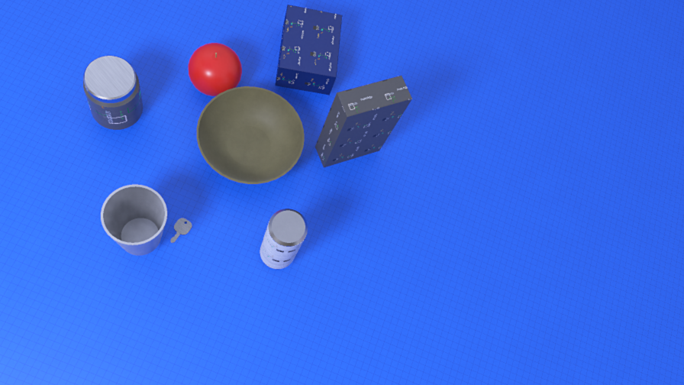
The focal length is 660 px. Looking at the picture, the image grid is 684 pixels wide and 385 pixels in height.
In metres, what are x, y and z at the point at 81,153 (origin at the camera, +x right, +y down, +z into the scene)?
(-0.392, -0.058, 0.995)

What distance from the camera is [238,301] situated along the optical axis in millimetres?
967

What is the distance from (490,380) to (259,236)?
1.349 feet

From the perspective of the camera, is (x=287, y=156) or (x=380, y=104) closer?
(x=380, y=104)

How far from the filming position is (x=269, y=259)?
954 mm

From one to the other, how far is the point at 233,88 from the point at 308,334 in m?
0.393

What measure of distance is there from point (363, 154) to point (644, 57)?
620mm

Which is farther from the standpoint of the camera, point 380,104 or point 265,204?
point 265,204

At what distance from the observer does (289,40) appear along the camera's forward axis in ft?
3.497

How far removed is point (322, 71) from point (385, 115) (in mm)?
164

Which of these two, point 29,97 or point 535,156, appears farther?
point 535,156

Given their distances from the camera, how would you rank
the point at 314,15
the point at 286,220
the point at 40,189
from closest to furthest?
the point at 286,220
the point at 40,189
the point at 314,15

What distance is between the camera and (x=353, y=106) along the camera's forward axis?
0.905 m

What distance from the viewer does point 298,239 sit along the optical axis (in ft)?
2.879

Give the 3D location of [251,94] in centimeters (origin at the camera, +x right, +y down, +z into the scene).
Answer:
(-14.3, -15.5, 104.6)

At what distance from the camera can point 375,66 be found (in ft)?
3.787

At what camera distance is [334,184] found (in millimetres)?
1062

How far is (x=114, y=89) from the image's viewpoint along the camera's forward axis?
0.934 m

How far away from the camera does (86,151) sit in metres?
0.998

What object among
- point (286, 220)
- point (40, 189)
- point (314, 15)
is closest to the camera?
point (286, 220)

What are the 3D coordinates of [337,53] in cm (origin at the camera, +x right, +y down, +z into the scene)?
(-0.8, -22.6, 107.5)

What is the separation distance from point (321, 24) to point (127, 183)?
402mm

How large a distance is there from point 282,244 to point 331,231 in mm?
171
